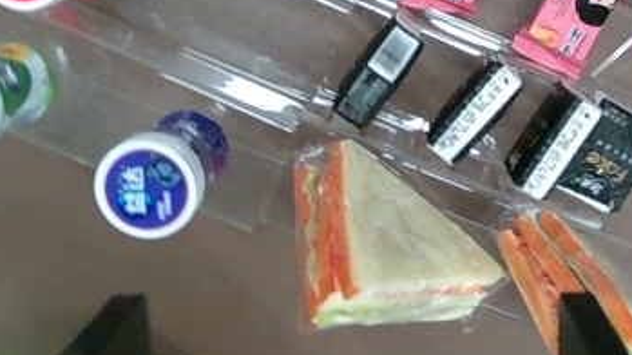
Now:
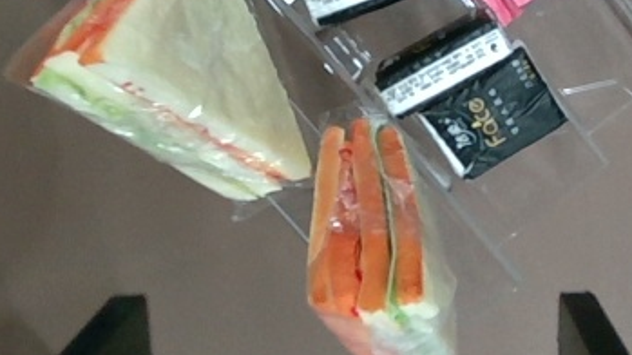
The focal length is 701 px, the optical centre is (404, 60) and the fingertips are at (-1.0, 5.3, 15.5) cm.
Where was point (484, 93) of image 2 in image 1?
[594, 146]
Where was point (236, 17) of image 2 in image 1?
[402, 196]
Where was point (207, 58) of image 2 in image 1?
[407, 241]
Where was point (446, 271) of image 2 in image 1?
out of view
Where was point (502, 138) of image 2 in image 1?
[624, 171]
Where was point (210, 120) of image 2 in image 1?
[431, 282]
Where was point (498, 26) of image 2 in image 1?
[576, 86]
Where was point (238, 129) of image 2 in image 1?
[448, 275]
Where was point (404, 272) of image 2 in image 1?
[621, 324]
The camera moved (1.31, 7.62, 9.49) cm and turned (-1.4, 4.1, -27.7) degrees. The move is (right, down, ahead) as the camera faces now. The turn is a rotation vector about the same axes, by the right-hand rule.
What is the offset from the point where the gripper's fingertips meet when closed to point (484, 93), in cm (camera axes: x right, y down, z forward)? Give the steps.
In image 1: (594, 146)
Lens distortion: small
Corrected for the turn = (594, 146) rotated by (1.4, -4.1, 27.7) degrees = (486, 193)
Disparity in y = 193 − 93 = 100 px
Pixels from centre = 193 − 60 = 133 px
Depth = (focal length × move down − pixels from centre × move ahead) ÷ disparity = (701 × 7.62 − 133 × 9.49) ÷ 100 = (5341.62 − 1262.17) ÷ 100 = 4079.45 ÷ 100 = 40.8 cm
Right of the camera = (x − centre x) × depth ÷ focal length = (484 − 404) × 40.8 ÷ 701 = 4.7 cm
Down from the camera = (y − centre y) × depth ÷ focal length = (93 − 60) × 40.8 ÷ 701 = 1.9 cm
From the fingertips = (right, down, depth) − fingertips = (4.7, 1.9, 40.8) − (-1.0, 5.3, 15.5) = (5.7, -3.4, 25.3) cm
Between the fingers? no
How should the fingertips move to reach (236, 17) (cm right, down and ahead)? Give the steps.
In image 1: (402, 196)
Lens distortion: small
Corrected for the turn = (402, 196) rotated by (1.4, -4.1, 27.7) degrees = (295, 151)
Disparity in y = 151 − 17 = 134 px
Pixels from centre = 151 − 60 = 91 px
Depth = (focal length × move down − pixels from centre × move ahead) ÷ disparity = (701 × 7.62 − 91 × 9.49) ÷ 134 = (5341.62 − 863.59) ÷ 134 = 4478.03 ÷ 134 = 33.4 cm
Right of the camera = (x − centre x) × depth ÷ focal length = (236 − 404) × 33.4 ÷ 701 = -8.0 cm
Down from the camera = (y − centre y) × depth ÷ focal length = (17 − 60) × 33.4 ÷ 701 = -2.0 cm
From the fingertips = (right, down, depth) − fingertips = (-8.0, -2.0, 33.4) − (-1.0, 5.3, 15.5) = (-7.0, -7.3, 17.9) cm
Between the fingers? no
